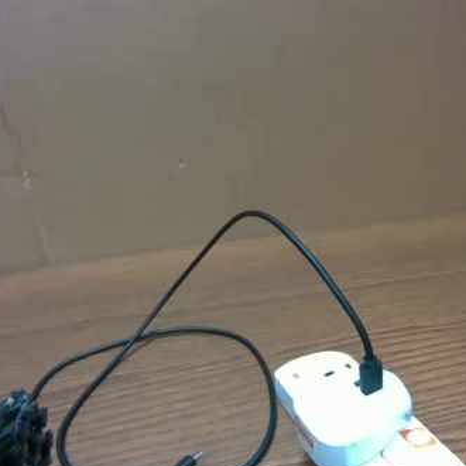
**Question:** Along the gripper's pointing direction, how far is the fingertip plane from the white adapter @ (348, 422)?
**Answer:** 0.12 m

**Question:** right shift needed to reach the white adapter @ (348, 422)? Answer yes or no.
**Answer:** yes

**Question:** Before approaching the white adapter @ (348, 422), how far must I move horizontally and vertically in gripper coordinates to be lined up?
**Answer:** right by 0.04 m, then down by 0.12 m

